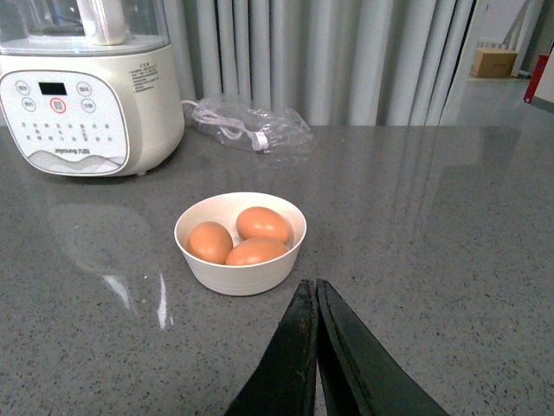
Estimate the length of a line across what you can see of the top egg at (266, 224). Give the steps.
Real size ≈ 5.3 cm
Edges: (237, 221), (289, 227)
Size in pixels = √((289 − 237)² + (227 − 221)²) = 52 px
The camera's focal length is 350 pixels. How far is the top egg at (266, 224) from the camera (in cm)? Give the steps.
Depth = focal length × real size ÷ size in pixels = 350 × 5.3 ÷ 52 = 35.7 cm
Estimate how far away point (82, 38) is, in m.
0.426
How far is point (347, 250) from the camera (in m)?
0.358
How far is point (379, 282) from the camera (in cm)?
31.8
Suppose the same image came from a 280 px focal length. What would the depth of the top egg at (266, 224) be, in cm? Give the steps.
Depth = focal length × real size ÷ size in pixels = 280 × 5.3 ÷ 52 = 28.5 cm
